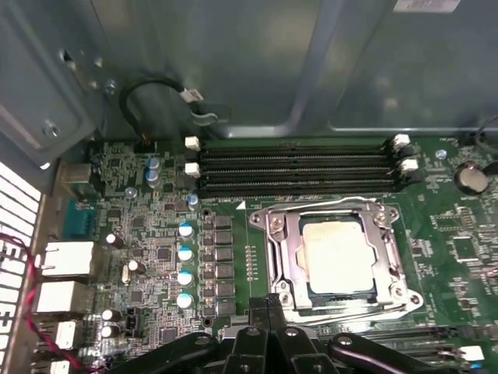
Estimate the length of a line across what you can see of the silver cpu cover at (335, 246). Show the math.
Real span ≈ 7.5 cm
Edge pixels: (331, 201), (342, 321)
Span in pixels = √((342 − 331)² + (321 − 201)²) = 121 px
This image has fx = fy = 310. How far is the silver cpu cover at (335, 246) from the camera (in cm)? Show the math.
Depth = focal length × real span / span in pixels = 310 × 7.5 / 121 = 19.2 cm
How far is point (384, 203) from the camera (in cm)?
21.4
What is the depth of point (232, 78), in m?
0.180
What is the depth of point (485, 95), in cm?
20.3
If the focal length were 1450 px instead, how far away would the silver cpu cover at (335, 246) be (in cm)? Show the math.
Depth = focal length × real span / span in pixels = 1450 × 7.5 / 121 = 89.9 cm
